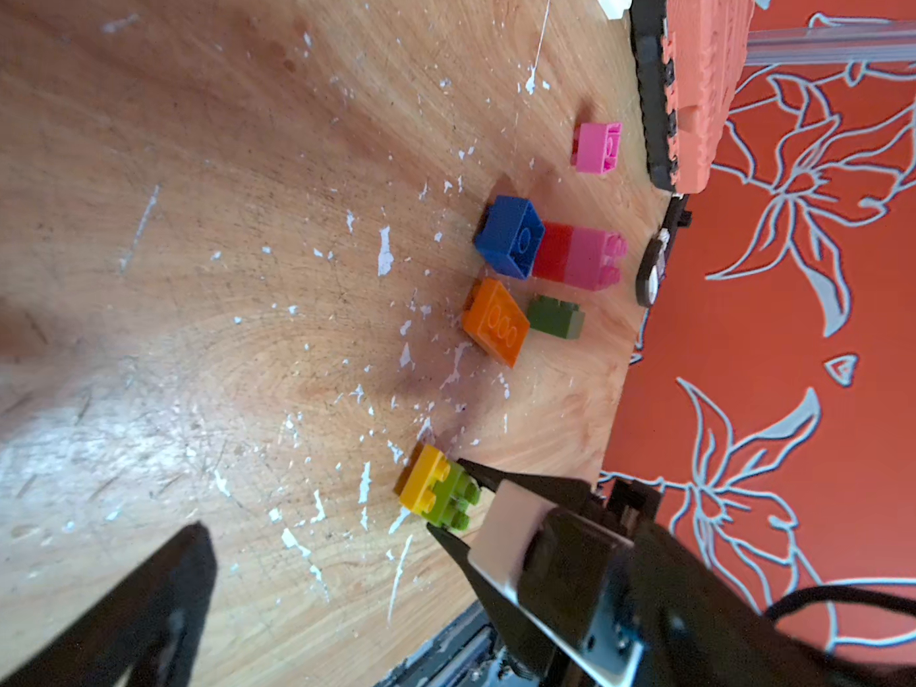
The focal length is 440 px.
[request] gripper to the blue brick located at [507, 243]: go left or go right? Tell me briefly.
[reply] Pretty sure it's right.
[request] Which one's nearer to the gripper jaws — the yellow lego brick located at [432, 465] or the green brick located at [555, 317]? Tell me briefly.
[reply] The yellow lego brick sits closer.
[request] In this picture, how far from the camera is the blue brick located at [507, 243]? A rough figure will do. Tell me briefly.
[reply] It's 9 in away.
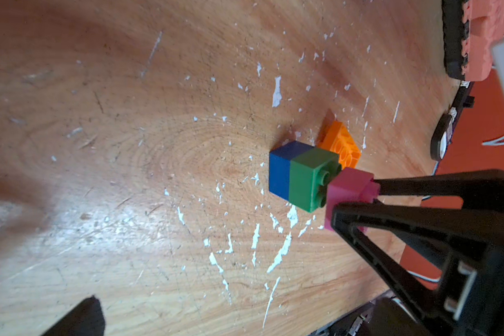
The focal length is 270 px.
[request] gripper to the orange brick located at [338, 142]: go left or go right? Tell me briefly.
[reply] Pretty sure it's right.
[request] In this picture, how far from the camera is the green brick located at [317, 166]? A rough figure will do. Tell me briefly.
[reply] It's 7 in away.
